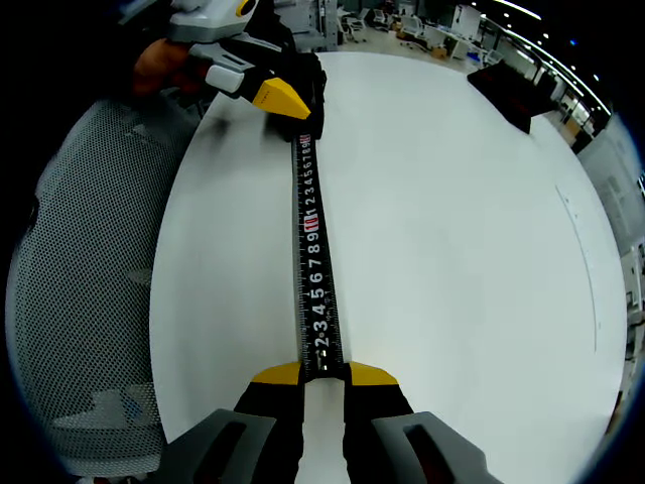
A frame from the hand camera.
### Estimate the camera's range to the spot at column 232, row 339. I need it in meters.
Approximately 0.133 meters.

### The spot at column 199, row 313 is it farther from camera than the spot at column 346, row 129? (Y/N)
N.

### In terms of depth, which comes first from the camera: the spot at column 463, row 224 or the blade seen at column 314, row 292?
The blade seen at column 314, row 292.

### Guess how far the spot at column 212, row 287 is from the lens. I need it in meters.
Approximately 0.145 meters.

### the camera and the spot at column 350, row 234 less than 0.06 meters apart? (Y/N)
N.

